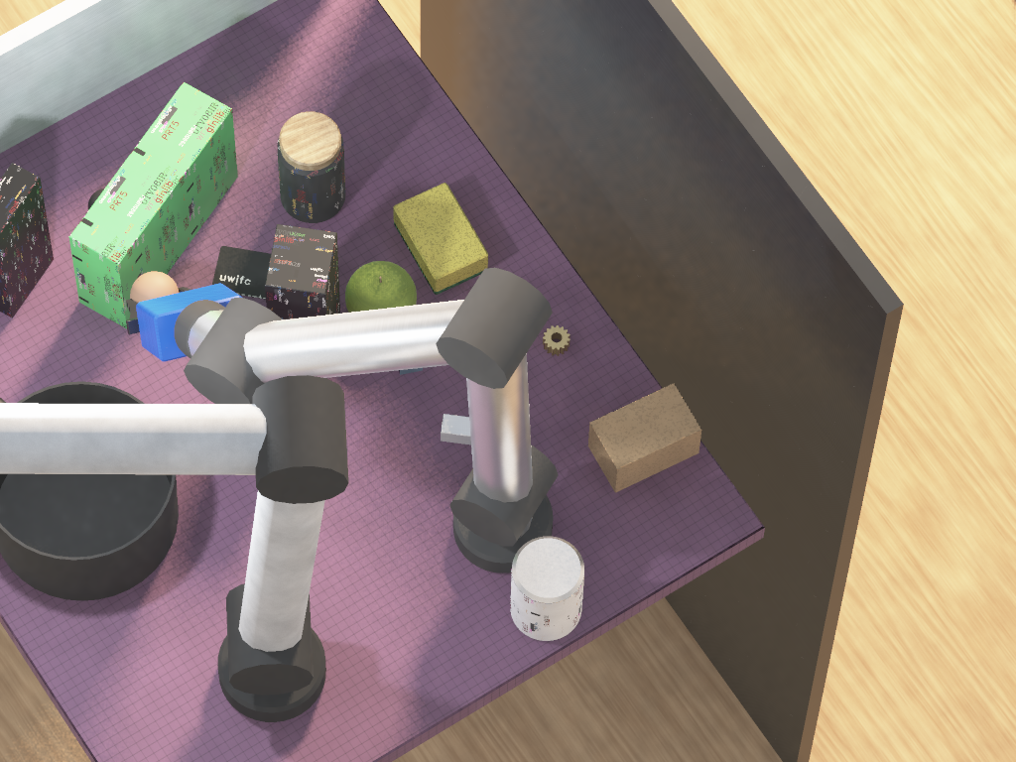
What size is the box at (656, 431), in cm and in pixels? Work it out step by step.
True size ~ 11.2 cm
Edge pixels: (596, 460), (692, 415)
Size in pixels = sqrt((692 - 596)**2 + (460 - 415)**2) = 106 px
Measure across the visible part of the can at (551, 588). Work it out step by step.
True size ~ 7.2 cm
Edge pixels: (511, 587), (582, 589)
Size in pixels = sqrt((582 - 511)**2 + (589 - 587)**2) = 71 px
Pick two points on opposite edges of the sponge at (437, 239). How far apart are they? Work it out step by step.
True size ~ 7.1 cm
Edge pixels: (412, 254), (469, 221)
Size in pixels = sqrt((469 - 412)**2 + (254 - 221)**2) = 66 px
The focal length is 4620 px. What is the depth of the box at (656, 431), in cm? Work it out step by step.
Depth = focal length * true size / size in pixels = 4620 * 11.2 / 106 = 488.2 cm
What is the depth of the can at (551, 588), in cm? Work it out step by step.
Depth = focal length * true size / size in pixels = 4620 * 7.2 / 71 = 468.5 cm
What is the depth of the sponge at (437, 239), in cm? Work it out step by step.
Depth = focal length * true size / size in pixels = 4620 * 7.1 / 66 = 497.0 cm
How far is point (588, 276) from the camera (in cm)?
531.0
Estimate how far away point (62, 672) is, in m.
4.745
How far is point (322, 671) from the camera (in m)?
4.714
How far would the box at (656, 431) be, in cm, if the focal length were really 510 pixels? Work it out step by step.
Depth = focal length * true size / size in pixels = 510 * 11.2 / 106 = 53.9 cm
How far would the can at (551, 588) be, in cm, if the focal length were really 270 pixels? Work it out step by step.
Depth = focal length * true size / size in pixels = 270 * 7.2 / 71 = 27.4 cm
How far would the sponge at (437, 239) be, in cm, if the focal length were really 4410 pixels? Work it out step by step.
Depth = focal length * true size / size in pixels = 4410 * 7.1 / 66 = 474.4 cm
